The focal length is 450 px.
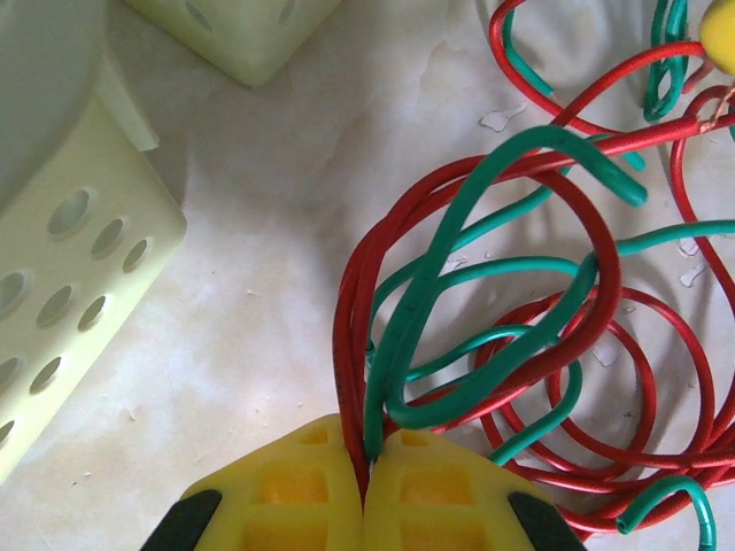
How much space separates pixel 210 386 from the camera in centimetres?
11.6

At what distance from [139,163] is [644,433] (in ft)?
0.464

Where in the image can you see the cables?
[494,344]

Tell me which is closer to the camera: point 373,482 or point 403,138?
point 373,482

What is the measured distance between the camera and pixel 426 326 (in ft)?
0.412

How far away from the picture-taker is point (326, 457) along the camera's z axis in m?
0.074

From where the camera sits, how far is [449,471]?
0.233ft

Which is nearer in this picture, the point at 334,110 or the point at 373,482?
the point at 373,482

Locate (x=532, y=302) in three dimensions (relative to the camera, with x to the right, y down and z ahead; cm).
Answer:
(4.9, 0.7, 12.9)

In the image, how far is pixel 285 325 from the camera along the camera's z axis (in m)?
0.121

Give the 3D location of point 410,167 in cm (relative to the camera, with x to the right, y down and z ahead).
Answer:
(1.5, -3.3, 13.3)

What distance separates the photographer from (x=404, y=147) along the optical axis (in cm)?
13.4

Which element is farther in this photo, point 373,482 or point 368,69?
point 368,69

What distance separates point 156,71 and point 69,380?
87 mm

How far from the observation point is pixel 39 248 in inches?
2.49

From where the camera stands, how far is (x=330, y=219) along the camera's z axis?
0.418ft

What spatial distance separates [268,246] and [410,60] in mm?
74
